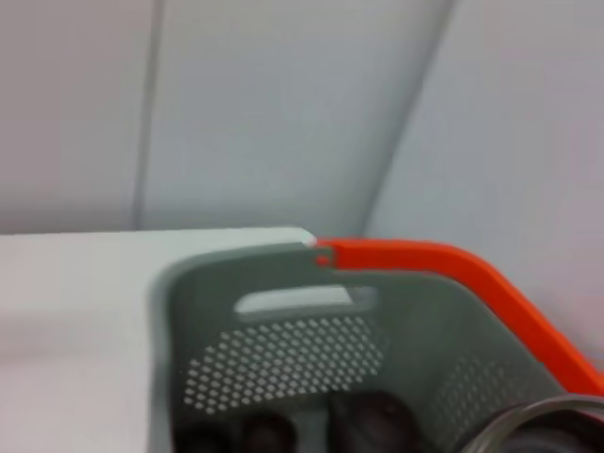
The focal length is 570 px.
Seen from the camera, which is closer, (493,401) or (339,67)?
(493,401)

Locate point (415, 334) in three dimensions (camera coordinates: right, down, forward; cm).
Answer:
(9.0, 8.7, 47.5)

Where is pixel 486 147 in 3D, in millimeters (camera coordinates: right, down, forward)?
(181, -83, 581)

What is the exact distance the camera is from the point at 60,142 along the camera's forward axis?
0.598 meters

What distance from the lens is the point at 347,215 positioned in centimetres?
79.6

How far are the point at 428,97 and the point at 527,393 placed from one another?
37.9 cm

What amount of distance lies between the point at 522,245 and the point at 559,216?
2.00 inches

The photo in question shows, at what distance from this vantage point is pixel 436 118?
2.151 ft

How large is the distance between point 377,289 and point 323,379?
0.104 metres

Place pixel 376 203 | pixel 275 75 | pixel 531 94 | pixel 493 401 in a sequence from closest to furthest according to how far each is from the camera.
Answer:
1. pixel 493 401
2. pixel 531 94
3. pixel 275 75
4. pixel 376 203

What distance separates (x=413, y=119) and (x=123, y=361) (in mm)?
430

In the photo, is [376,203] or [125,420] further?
[376,203]

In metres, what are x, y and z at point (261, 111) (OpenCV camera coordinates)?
(-0.052, -0.134, 0.648)

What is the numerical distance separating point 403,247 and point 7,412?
0.335 metres

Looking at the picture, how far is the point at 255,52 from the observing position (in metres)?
0.599

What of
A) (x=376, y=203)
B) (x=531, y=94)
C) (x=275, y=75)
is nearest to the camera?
(x=531, y=94)

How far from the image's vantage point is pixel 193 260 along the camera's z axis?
1.179 feet

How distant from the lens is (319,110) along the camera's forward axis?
0.670m

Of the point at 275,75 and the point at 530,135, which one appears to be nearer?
the point at 530,135

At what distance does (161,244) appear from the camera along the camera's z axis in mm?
657

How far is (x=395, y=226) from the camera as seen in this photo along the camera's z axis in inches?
29.12

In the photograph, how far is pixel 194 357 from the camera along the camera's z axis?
406 millimetres

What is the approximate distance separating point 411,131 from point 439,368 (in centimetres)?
32.8
